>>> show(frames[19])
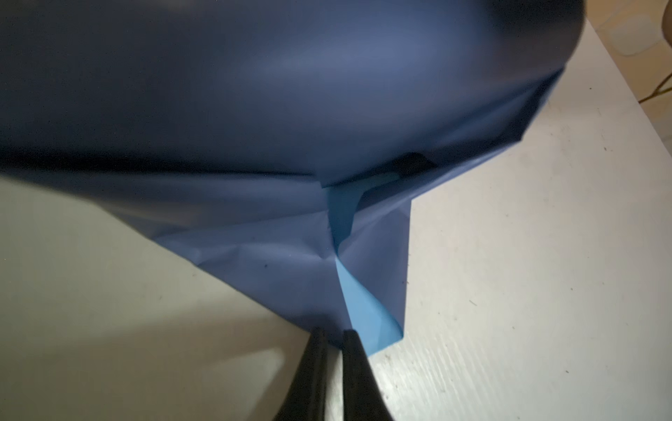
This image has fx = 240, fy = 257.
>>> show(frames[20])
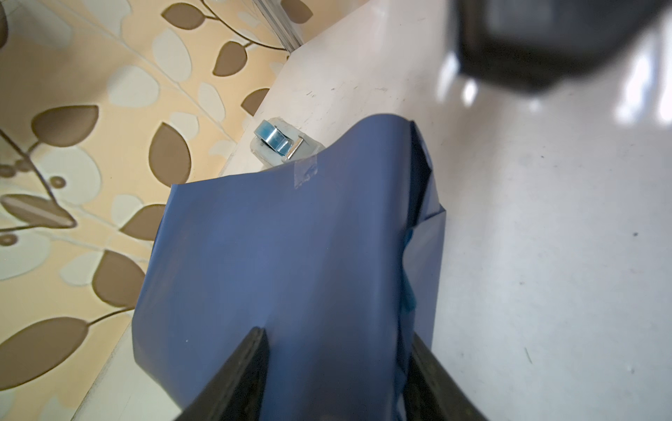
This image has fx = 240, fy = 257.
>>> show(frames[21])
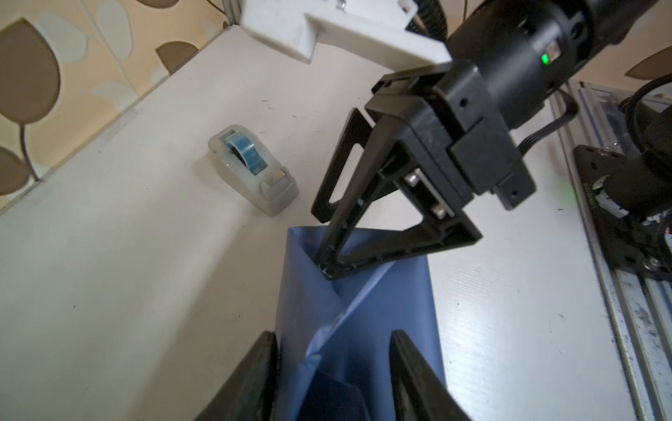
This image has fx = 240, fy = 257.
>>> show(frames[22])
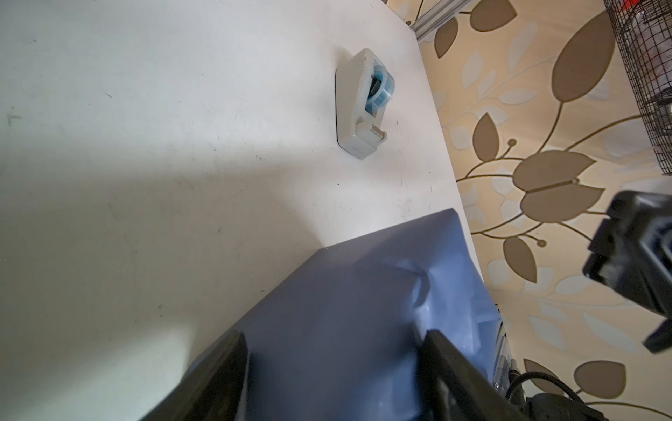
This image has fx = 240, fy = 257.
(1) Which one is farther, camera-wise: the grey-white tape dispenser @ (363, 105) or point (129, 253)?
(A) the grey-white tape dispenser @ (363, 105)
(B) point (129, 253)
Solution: A
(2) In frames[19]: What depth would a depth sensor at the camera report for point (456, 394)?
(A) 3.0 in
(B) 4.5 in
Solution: B
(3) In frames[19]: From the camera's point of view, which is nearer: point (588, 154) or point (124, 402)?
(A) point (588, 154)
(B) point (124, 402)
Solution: B
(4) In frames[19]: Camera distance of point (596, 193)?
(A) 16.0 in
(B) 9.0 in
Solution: B
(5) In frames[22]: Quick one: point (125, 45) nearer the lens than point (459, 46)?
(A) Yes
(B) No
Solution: A
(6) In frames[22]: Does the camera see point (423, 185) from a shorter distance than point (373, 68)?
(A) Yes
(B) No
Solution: B
